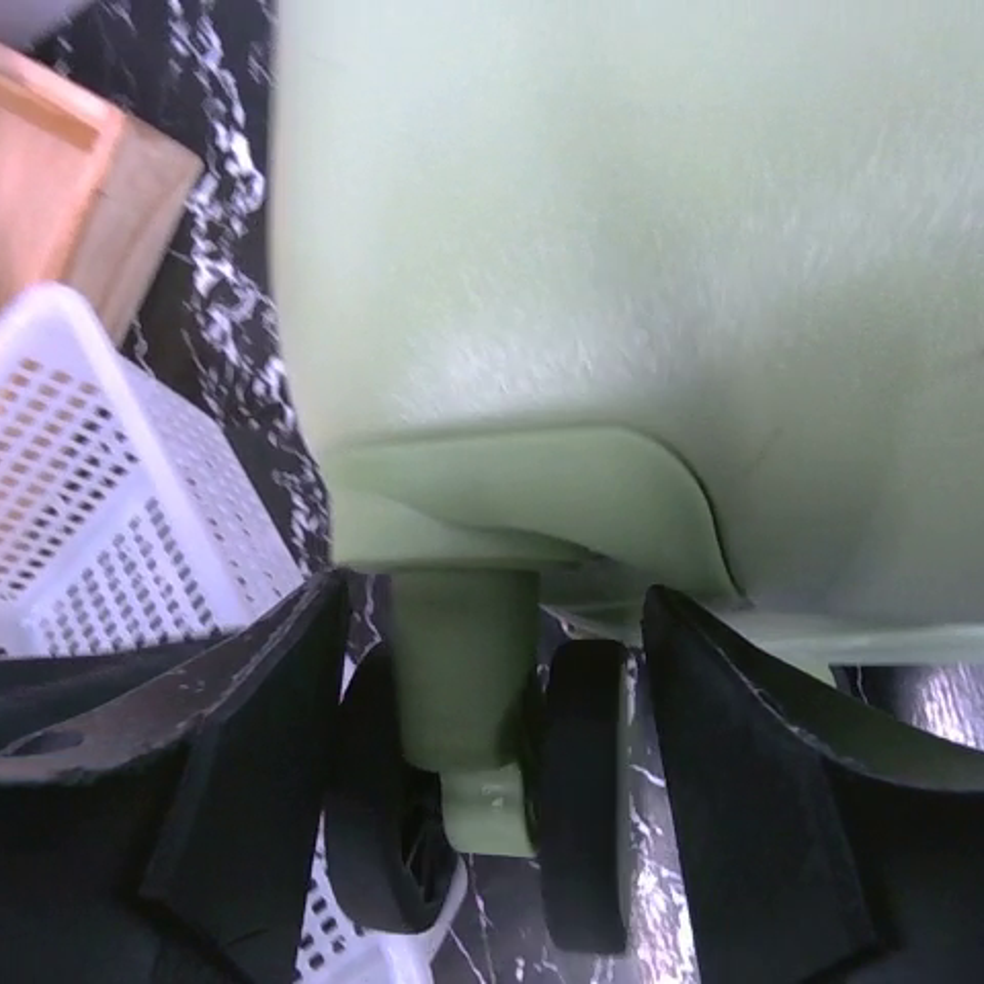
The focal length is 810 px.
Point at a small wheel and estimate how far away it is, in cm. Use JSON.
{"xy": [392, 859], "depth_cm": 12.9}
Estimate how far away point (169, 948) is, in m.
0.070
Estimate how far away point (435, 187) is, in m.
0.109
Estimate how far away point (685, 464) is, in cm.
10.7
